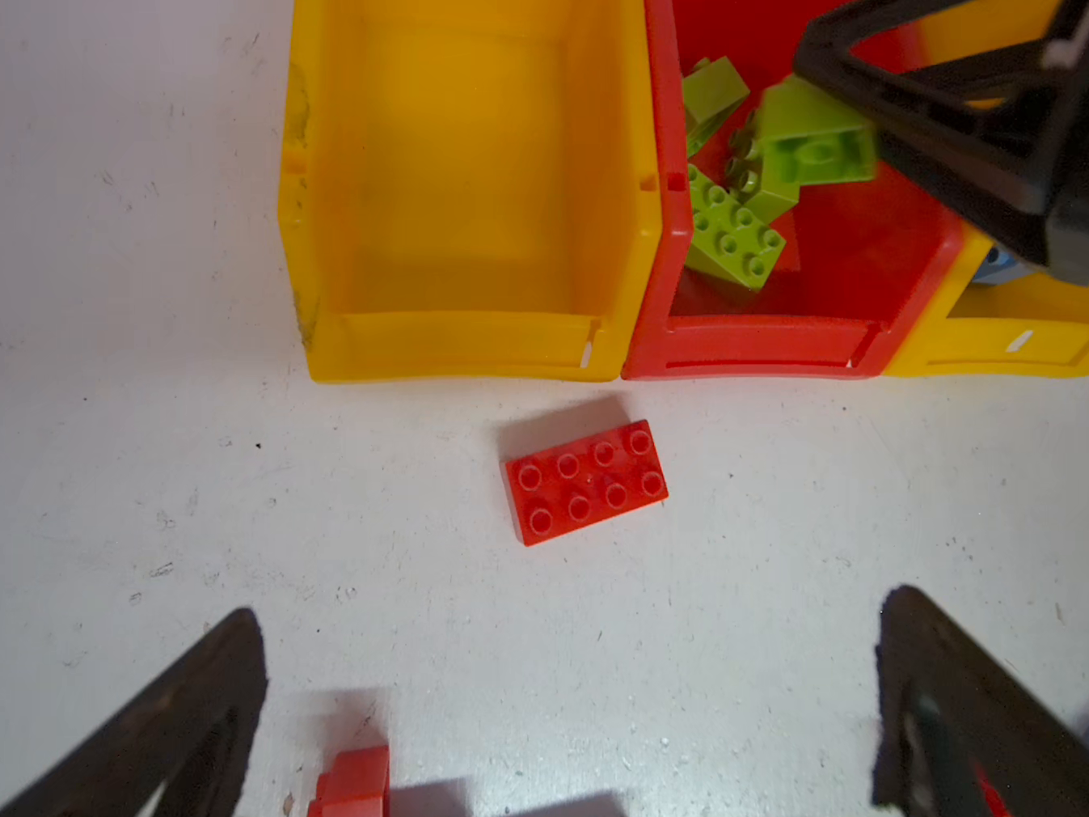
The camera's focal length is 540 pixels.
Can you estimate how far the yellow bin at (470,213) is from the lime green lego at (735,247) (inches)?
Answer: Looks like 4.8 in.
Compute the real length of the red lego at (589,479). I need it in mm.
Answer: 64 mm end to end.
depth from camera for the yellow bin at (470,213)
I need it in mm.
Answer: Roughly 253 mm.
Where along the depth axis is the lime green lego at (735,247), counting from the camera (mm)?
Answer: That's 249 mm.
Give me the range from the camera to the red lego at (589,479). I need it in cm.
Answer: It's 22.3 cm away.
